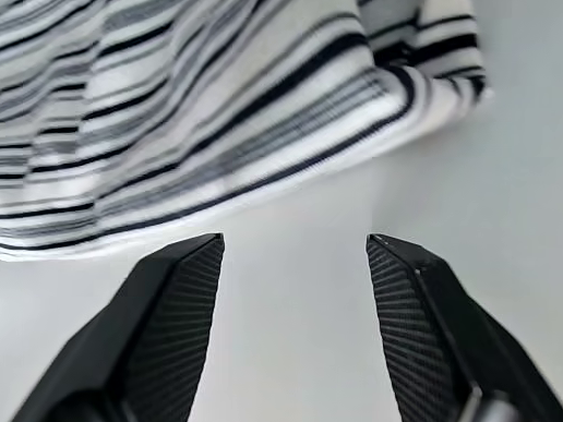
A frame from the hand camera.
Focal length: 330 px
From this vantage point, how far off is pixel [18, 188]?
A: 4.2 cm
B: 19.3 cm
C: 41.7 cm
D: 9.0 cm
Answer: B
Estimate depth: pixel [71, 99].
A: 18.9 cm
B: 12.1 cm
Answer: A
Pixel [138, 115] — depth?
A: 29.5 cm
B: 16.2 cm
Answer: B
